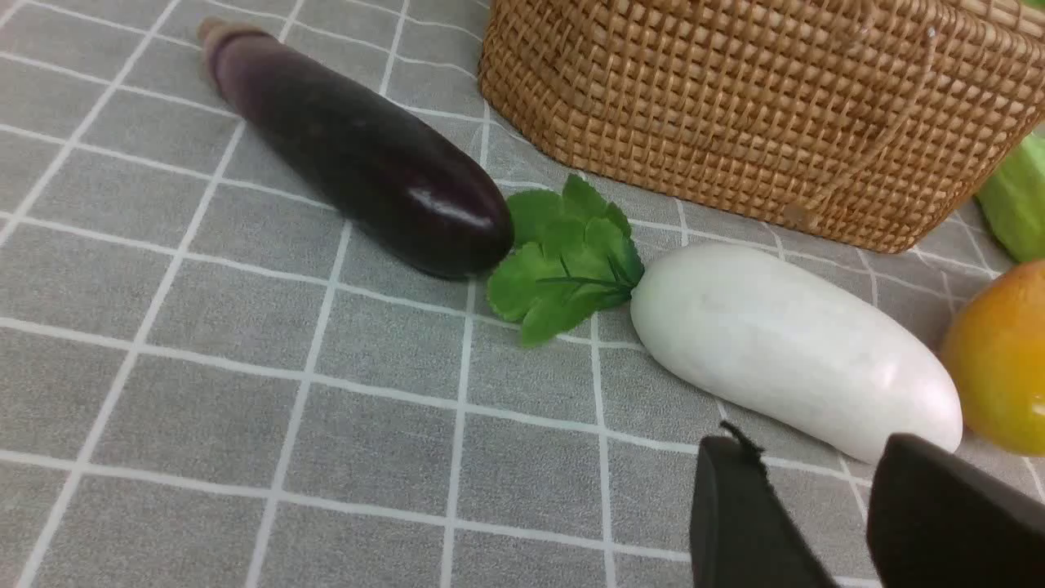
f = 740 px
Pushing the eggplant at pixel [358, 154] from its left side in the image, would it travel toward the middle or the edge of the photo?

the middle

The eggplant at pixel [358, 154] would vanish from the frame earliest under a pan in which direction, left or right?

right

